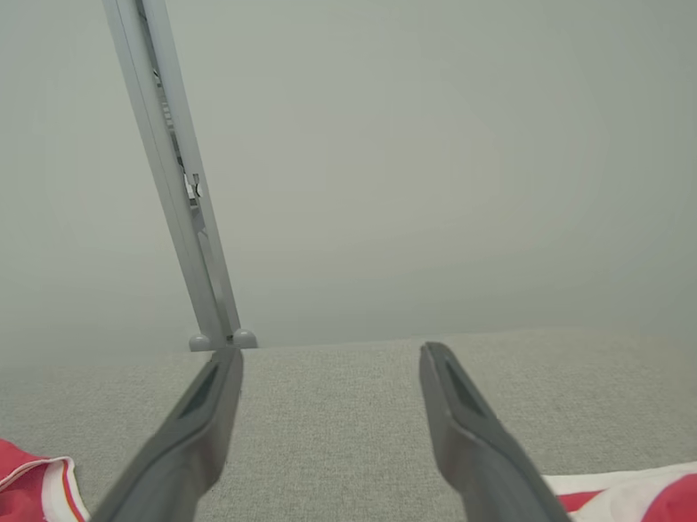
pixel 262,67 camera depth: 0.599 metres
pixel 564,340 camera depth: 0.412 metres
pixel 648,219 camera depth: 0.646 metres
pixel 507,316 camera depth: 0.709 metres
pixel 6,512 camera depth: 0.212 metres
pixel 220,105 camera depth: 0.617 metres
